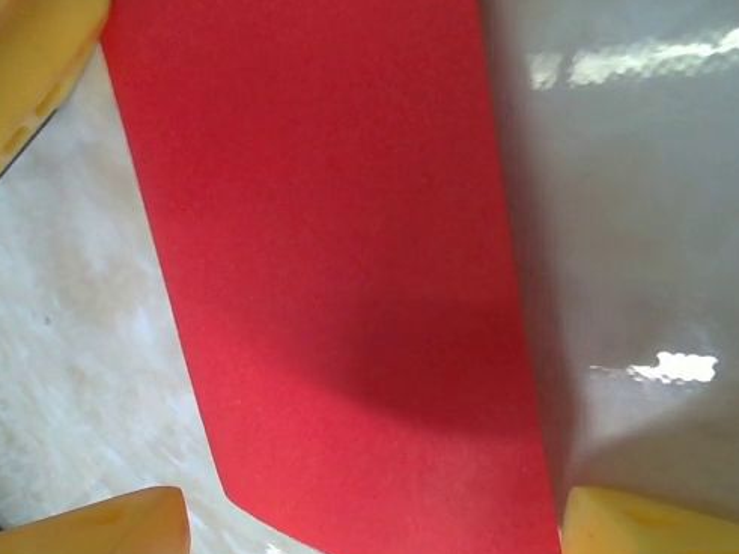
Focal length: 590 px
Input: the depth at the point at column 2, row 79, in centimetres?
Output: It's about 11.0 centimetres away.
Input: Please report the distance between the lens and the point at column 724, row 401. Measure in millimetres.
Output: Somewhere near 76 millimetres.
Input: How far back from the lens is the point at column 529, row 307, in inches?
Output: About 3.5 inches.
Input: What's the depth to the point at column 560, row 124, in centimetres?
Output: I'd say 7.8 centimetres.
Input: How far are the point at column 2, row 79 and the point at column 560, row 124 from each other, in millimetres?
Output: Roughly 100 millimetres.
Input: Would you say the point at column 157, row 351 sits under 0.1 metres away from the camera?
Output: Nope
